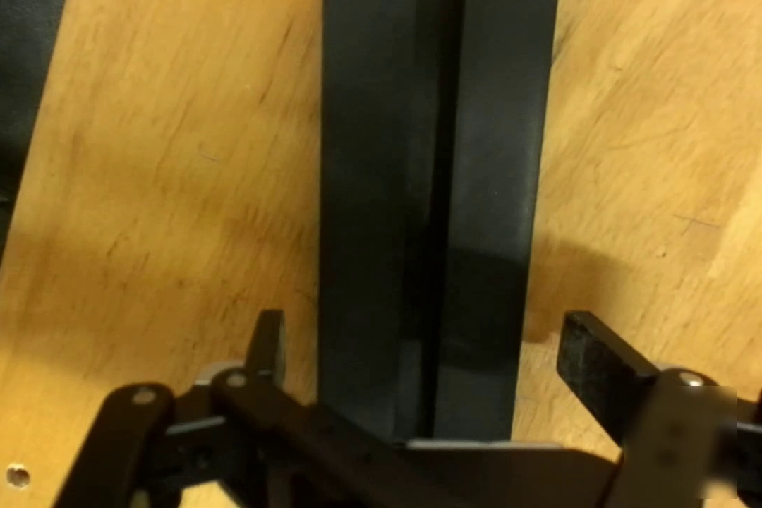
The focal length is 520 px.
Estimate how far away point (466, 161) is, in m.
0.152
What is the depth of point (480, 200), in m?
0.154
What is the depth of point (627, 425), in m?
0.127
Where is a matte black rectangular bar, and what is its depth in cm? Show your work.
Position in the image: (508, 27)
Opposite edges: (450, 214), (532, 222)
Apparent size = √((532 - 450)² + (222 - 214)²) = 82 px
Actual size ≈ 2.4 cm
Depth = focal length · actual size / apparent size = 520 · 2.4 / 82 = 15.2 cm
